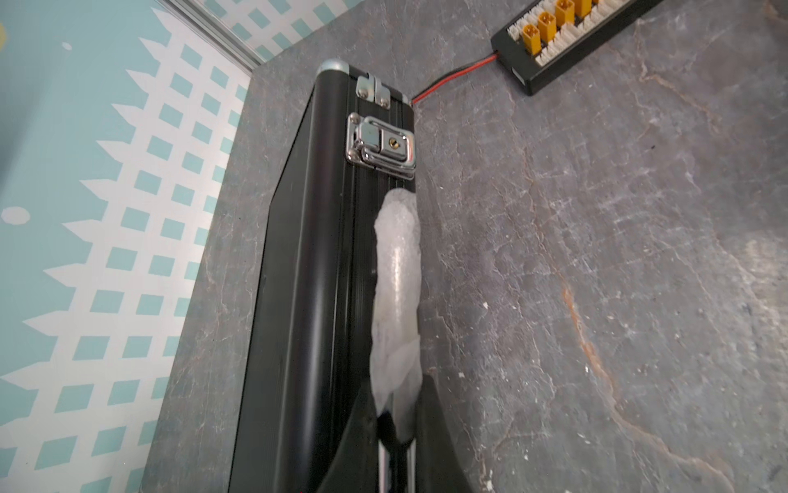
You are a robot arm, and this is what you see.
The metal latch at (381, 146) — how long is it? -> approx. 1.3in
